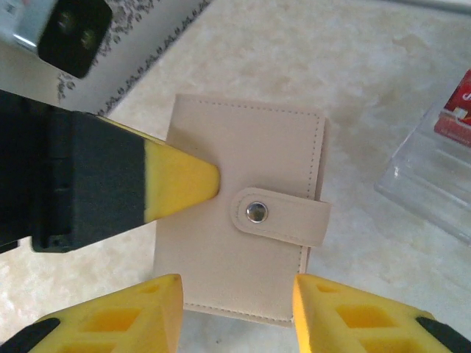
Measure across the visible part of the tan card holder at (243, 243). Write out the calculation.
Physical size ~ 10.3 cm
Opposite edges: (231, 316), (256, 103)
Apparent size = sqrt((256 - 231)**2 + (316 - 103)**2) = 214 px
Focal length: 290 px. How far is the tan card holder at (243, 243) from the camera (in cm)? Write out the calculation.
Depth = focal length * physical size / apparent size = 290 * 10.3 / 214 = 14.0 cm
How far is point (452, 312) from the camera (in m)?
0.26
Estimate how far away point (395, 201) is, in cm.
31.2
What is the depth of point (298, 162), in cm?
13.7
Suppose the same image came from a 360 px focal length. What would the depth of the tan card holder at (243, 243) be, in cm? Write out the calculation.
Depth = focal length * physical size / apparent size = 360 * 10.3 / 214 = 17.3 cm
